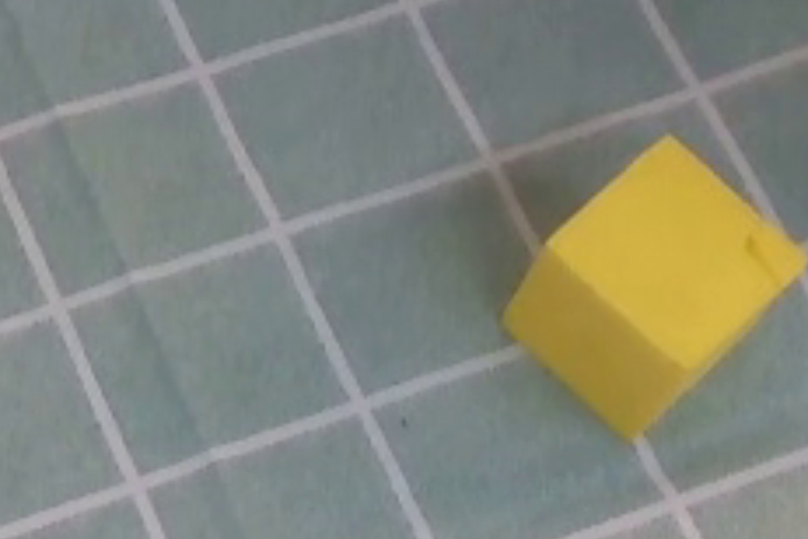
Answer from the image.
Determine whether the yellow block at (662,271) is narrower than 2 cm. no
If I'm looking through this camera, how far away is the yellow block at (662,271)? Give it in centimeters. The camera is 38.6 cm from the yellow block at (662,271).
